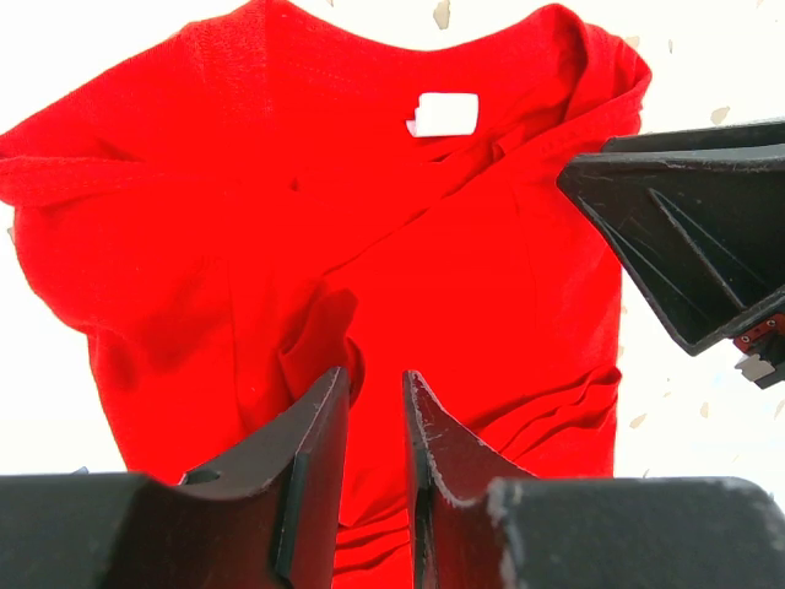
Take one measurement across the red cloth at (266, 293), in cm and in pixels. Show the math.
True size ≈ 27.0 cm
Endpoints: (32, 288), (619, 301)
Size in pixels = √((619 − 32)² + (301 − 288)²) = 587 px
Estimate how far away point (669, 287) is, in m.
0.164
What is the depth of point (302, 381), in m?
0.189
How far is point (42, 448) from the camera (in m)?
0.172
